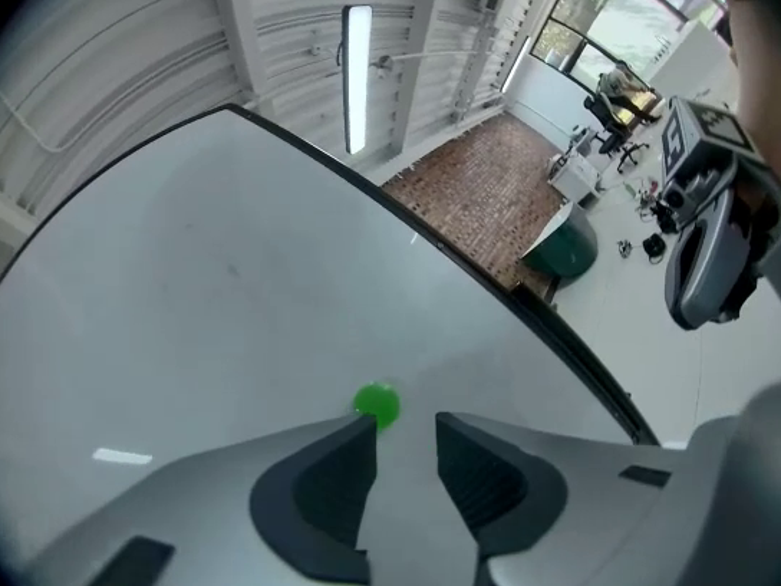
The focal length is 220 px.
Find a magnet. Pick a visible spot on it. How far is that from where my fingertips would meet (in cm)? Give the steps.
Where the fingertips would meet: at (421, 402), depth ≈ 11.0 cm
Magnet: at (375, 404), depth ≈ 15.9 cm
Ahead = object depth - fingertip depth = 15.9 - 11.0 = 4.9 cm
Right of the fingertips ≈ -3.2 cm
Down from the fingertips ≈ 2.6 cm
Straight-line distance = √(ahead² + right² + down²) = √(4.9² + (-3.2)² + 2.6²) = 6.4 cm
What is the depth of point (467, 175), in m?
2.741
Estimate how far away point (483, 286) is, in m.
0.237
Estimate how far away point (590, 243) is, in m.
2.083
